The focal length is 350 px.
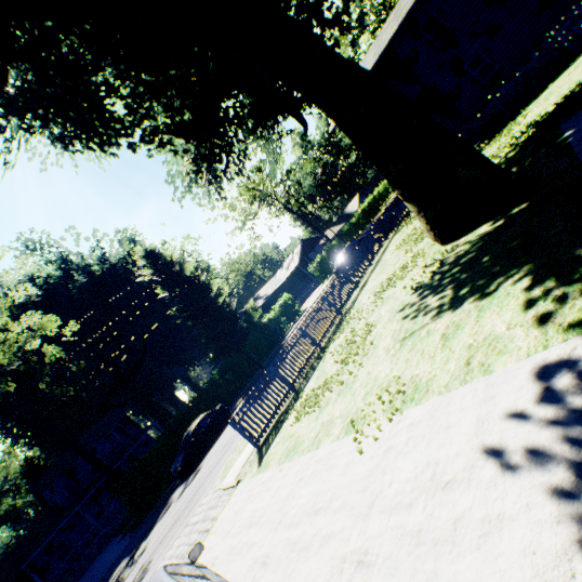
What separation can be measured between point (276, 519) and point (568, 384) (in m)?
5.25

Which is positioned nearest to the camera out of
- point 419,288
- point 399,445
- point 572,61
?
point 399,445

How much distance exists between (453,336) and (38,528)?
156 feet

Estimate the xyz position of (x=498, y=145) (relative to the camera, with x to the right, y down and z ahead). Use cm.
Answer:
(864, -607, 1481)

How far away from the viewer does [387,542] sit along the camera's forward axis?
3.69 m

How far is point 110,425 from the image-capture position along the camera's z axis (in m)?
39.4

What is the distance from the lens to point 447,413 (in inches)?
176

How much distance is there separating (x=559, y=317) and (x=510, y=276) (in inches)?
71.6

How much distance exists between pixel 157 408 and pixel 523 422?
60.0 m

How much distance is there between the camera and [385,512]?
4.06 m

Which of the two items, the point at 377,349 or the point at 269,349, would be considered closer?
the point at 377,349

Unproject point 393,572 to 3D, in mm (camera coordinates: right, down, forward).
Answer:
(981, 2719, 3350)

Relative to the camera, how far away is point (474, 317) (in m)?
5.72

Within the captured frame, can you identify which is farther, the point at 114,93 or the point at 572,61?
the point at 572,61

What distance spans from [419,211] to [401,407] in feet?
21.3

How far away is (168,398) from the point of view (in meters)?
67.6

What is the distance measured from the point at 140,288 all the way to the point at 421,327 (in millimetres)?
49611

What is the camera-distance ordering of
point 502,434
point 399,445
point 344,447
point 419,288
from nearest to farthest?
point 502,434
point 399,445
point 344,447
point 419,288

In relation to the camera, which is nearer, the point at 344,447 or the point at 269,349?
the point at 344,447

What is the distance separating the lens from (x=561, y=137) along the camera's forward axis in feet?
28.5

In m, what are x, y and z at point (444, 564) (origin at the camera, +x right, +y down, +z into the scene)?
(1.31, 2.34, 2.99)

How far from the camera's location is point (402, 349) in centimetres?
718

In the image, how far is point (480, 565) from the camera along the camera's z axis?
274 cm
